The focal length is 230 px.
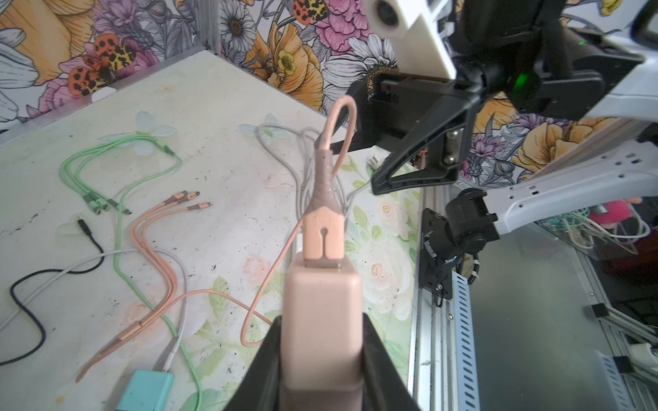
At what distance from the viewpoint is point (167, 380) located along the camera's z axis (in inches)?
9.91

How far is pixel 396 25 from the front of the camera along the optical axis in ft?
0.54

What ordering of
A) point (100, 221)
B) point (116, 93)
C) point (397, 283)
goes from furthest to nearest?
point (116, 93), point (397, 283), point (100, 221)

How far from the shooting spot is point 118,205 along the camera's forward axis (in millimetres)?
350

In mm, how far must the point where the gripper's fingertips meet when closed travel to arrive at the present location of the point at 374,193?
102

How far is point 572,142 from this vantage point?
1.860 ft

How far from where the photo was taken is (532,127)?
22.77 inches

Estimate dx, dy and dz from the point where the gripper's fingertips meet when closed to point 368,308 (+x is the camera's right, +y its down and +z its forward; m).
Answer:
(0.082, 0.126, 0.300)

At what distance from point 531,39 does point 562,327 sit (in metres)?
0.62

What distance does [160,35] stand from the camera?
0.56 metres

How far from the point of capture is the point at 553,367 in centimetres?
45.0

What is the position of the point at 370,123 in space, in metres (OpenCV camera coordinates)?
(0.053, -0.073, 0.243)

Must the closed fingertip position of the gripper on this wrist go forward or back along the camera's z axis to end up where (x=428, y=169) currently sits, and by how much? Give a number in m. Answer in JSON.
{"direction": "forward", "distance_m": 0.096}

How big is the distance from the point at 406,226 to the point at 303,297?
50.2 cm

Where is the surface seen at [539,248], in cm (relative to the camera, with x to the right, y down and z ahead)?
(61.3, 13.4, 64.7)

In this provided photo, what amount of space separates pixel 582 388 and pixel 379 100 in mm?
659

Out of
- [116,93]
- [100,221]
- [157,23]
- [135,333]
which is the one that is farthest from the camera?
[157,23]

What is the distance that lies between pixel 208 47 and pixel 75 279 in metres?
0.67

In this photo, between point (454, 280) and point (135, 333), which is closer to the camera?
point (135, 333)

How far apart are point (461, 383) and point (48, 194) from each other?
2.256ft

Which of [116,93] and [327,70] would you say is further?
[327,70]

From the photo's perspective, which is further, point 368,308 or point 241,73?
point 241,73

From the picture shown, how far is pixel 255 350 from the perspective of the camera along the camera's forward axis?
1.024 feet

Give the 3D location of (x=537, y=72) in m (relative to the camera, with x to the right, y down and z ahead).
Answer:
(0.192, -0.103, 0.203)

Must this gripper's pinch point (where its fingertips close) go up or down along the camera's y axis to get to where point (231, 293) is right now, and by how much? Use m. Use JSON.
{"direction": "down", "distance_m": 0.080}

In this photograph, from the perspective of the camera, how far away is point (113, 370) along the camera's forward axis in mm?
260

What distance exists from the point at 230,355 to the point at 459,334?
0.39 metres
